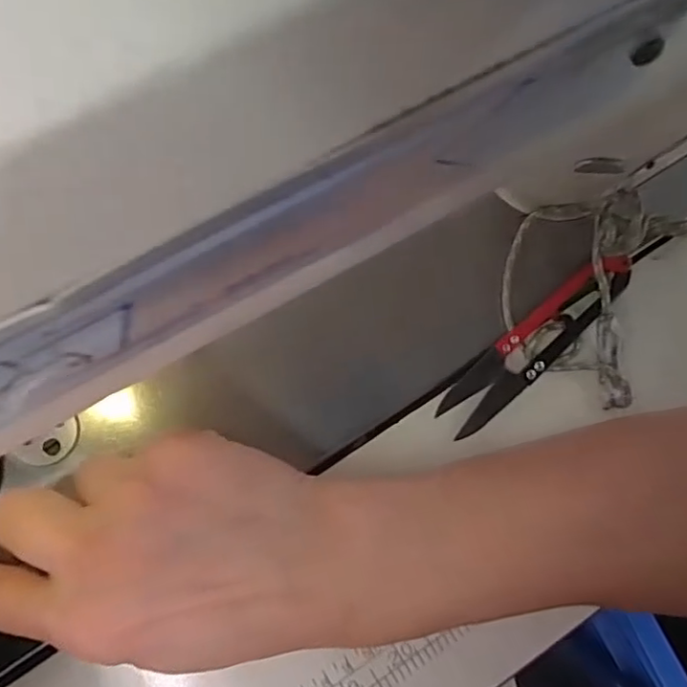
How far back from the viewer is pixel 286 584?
0.650 ft

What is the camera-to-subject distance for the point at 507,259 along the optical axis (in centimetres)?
26.7

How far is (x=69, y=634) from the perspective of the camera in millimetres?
192

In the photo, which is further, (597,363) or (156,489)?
(597,363)

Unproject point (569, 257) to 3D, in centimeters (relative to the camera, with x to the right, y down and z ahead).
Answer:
(11.2, -4.2, 29.9)

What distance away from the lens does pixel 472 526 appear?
0.715 feet

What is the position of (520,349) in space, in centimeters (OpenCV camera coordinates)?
(7.8, 0.3, 26.6)

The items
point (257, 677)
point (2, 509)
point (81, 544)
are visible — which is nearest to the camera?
point (81, 544)

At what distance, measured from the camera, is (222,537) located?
0.198 m

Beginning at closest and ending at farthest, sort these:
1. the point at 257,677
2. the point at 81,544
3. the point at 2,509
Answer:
the point at 81,544
the point at 2,509
the point at 257,677

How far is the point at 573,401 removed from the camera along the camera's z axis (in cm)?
26.8

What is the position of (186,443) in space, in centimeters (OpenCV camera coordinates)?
(-5.2, 3.4, 20.6)

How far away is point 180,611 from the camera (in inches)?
7.62

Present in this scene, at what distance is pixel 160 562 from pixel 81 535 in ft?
0.084

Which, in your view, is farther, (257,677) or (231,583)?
(257,677)

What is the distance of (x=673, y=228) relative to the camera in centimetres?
27.6

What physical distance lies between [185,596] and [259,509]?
1.36 inches

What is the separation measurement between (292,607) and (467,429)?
0.103 m

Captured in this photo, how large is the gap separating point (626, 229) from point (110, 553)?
8.74 inches

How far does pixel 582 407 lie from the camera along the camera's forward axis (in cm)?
26.7

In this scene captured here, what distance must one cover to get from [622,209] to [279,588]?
197mm

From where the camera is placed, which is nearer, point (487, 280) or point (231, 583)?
point (231, 583)

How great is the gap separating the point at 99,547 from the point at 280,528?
0.182 ft
